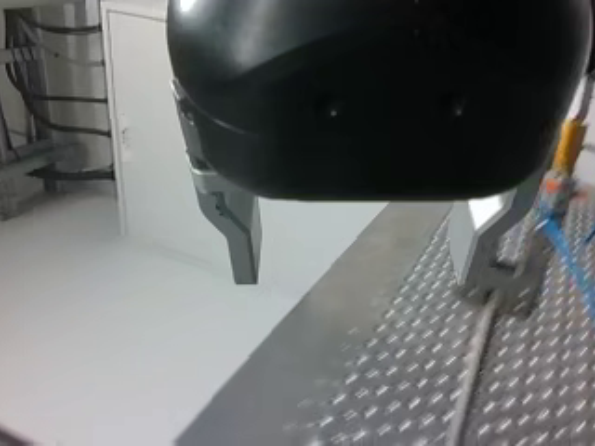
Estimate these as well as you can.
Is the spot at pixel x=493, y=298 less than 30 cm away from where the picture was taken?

yep

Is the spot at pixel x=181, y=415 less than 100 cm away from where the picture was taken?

nope

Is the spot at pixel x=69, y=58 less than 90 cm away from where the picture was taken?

nope

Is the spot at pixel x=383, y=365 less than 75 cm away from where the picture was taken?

yep

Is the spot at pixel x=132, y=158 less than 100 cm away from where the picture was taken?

nope

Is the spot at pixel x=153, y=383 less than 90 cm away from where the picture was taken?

nope

